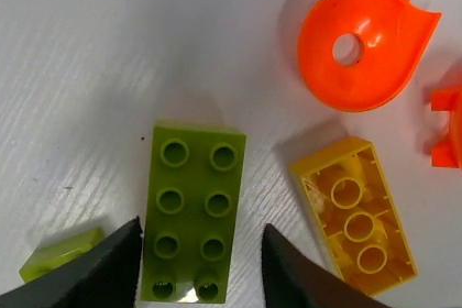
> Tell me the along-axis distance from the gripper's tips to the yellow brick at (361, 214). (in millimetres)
19 millimetres
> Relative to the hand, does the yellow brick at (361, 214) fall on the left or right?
right
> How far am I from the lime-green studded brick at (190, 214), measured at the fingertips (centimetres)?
0.8 centimetres
